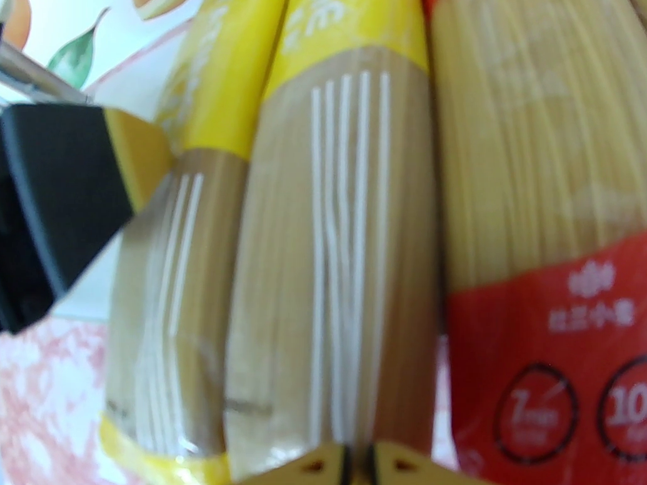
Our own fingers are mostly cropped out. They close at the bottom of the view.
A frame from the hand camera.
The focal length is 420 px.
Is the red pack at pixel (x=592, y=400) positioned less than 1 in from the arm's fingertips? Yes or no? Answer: No
